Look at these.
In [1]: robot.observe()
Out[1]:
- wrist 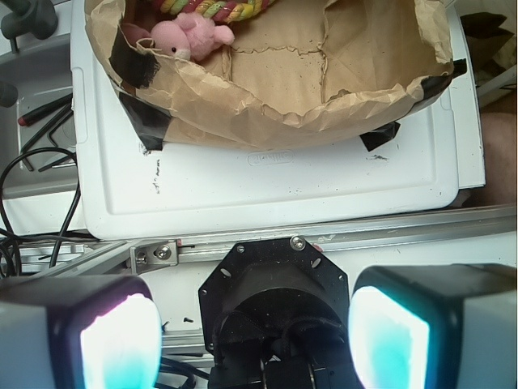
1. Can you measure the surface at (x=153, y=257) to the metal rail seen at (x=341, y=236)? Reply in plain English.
I'd say 7.8 inches.
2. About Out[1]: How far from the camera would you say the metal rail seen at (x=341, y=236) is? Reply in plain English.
11.0 inches or so.
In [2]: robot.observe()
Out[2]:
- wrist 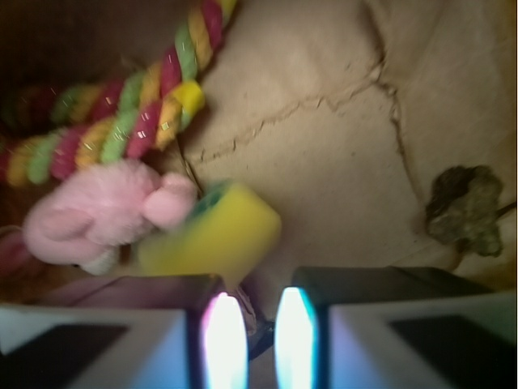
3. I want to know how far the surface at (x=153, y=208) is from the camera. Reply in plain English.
Looks like 5.2 inches.
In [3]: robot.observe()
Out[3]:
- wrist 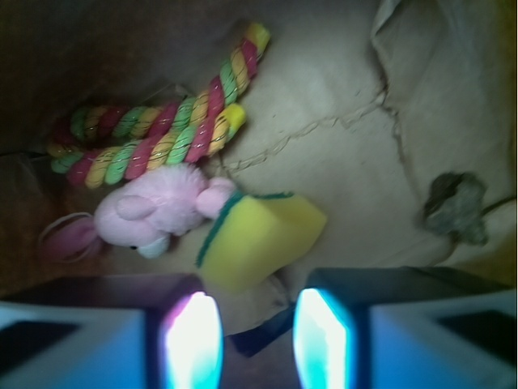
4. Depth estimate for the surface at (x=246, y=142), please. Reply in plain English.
About 6.9 inches from the camera.
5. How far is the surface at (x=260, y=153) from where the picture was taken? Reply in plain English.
The camera is 7.0 inches from the surface at (x=260, y=153).
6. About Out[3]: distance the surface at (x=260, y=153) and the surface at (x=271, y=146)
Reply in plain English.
I'd say 0.3 inches.
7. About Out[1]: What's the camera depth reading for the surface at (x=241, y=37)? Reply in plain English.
Roughly 11.1 inches from the viewpoint.
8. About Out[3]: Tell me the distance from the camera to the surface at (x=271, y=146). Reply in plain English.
Looks like 6.9 inches.
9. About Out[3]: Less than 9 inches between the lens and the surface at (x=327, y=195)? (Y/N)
Y.
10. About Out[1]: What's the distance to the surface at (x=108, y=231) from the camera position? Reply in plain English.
Looks like 10.9 inches.
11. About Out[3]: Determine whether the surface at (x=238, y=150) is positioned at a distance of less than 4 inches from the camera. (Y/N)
N.
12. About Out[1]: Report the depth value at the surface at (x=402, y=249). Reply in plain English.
About 11.2 inches from the camera.
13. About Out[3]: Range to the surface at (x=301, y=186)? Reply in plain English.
Around 7.0 inches.
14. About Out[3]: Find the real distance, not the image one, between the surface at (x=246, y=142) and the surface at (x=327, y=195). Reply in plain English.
They're about 2.5 inches apart.
